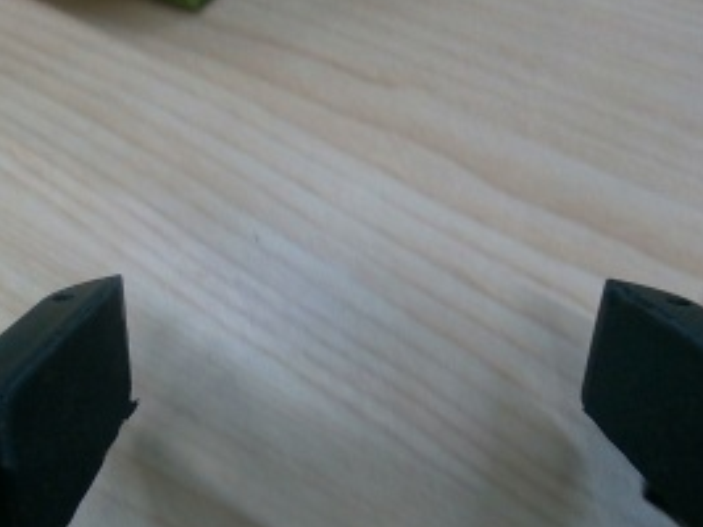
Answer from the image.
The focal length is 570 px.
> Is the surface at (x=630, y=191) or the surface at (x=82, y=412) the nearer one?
I'd say the surface at (x=82, y=412).
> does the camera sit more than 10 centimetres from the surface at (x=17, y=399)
no
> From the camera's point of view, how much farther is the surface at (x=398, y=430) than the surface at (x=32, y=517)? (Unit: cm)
That's about 4.4 centimetres.
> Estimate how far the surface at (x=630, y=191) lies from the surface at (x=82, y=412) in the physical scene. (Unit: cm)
That's roughly 12.9 centimetres.
